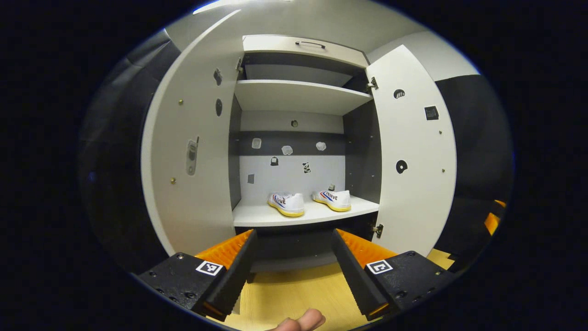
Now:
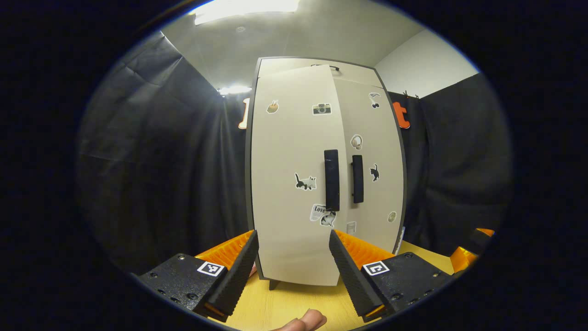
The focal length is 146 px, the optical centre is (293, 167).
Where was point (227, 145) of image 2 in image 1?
hidden
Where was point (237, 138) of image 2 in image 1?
hidden
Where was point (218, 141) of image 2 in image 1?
hidden
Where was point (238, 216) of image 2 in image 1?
hidden
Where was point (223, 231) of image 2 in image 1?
hidden
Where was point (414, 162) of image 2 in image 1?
hidden
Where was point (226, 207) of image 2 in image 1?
hidden
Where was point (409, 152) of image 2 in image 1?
hidden
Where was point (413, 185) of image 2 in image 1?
hidden
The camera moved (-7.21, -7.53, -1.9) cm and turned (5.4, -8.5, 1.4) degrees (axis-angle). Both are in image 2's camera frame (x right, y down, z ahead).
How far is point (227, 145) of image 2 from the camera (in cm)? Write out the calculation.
In image 1: hidden, so can't triangulate
Depth by eye ≈ 82.2 cm
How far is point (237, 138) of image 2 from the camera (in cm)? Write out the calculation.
In image 1: hidden, so can't triangulate
Depth by eye ≈ 85.7 cm
